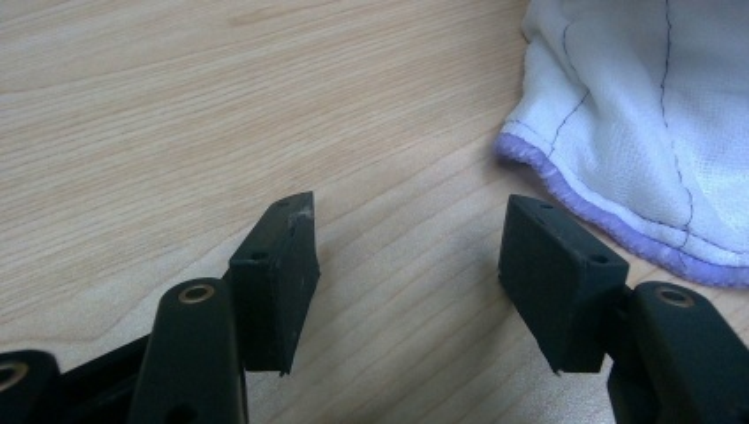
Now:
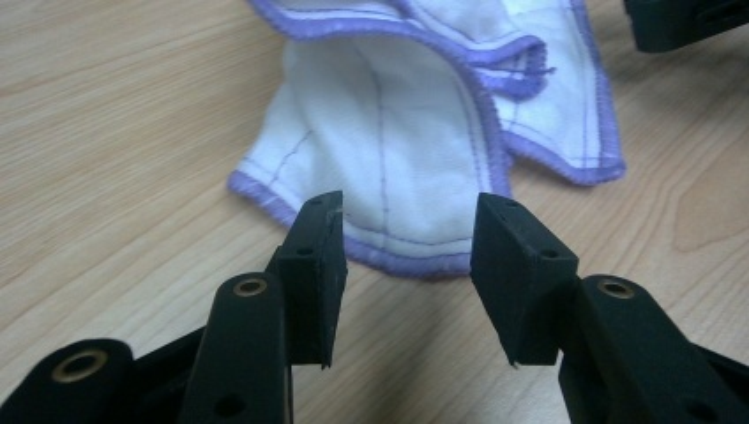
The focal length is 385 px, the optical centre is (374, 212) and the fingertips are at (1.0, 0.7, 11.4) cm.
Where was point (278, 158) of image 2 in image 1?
[552, 126]
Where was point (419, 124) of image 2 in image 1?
[723, 111]
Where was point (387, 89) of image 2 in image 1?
[677, 67]
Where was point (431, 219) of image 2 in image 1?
[735, 223]
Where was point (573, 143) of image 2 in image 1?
out of view
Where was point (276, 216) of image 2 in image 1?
[555, 190]
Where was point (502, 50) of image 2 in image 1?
out of view
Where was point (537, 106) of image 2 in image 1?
out of view
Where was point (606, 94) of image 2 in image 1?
out of view
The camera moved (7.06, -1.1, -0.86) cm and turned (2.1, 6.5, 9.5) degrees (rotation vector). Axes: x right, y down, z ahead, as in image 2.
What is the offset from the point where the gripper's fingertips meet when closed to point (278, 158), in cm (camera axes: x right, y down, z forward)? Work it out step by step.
Match in image 1: (552, 126)
Lens distortion: small
Without the rotation = (552, 126) rotated by (-2.1, -6.5, -9.5) degrees = (486, 121)
Disparity in x = 486 − 278 = 208 px
Pixels from centre = 486 − 374 = 112 px
Depth = (focal length × move right − pixels from centre × move ahead) / disparity = (385 × 7.06 − 112 × (-0.86)) / 208 = (2718.1 − (-96.32)) / 208 = 2814.42 / 208 = 13.5 cm
Right of the camera = (x − centre x) × depth / focal length = (278 − 374) × 13.5 / 385 = -3.4 cm
Down from the camera = (y − centre y) × depth / focal length = (158 − 212) × 13.5 / 385 = -1.9 cm
From the fingertips = (right, down, depth) − fingertips = (-3.4, -1.9, 13.5) − (1.0, 0.7, 11.4) = (-4.4, -2.6, 2.1) cm
If I closed now, would that point be between the fingertips? no
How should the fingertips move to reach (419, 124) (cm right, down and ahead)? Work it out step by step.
Match in image 1: (723, 111)
Lens distortion: small
Without the rotation = (723, 111) rotated by (-2.1, -6.5, -9.5) degrees = (630, 86)
Disparity in x = 630 − 419 = 211 px
Pixels from centre = 630 − 374 = 256 px
Depth = (focal length × move right − pixels from centre × move ahead) / disparity = (385 × 7.06 − 256 × (-0.86)) / 211 = (2718.1 − (-220.16)) / 211 = 2938.26 / 211 = 13.9 cm
Right of the camera = (x − centre x) × depth / focal length = (419 − 374) × 13.9 / 385 = 1.6 cm
Down from the camera = (y − centre y) × depth / focal length = (124 − 212) × 13.9 / 385 = -3.2 cm
From the fingertips = (right, down, depth) − fingertips = (1.6, -3.2, 13.9) − (1.0, 0.7, 11.4) = (0.6, -3.9, 2.5) cm
If I closed now, would that point be between the fingertips? no
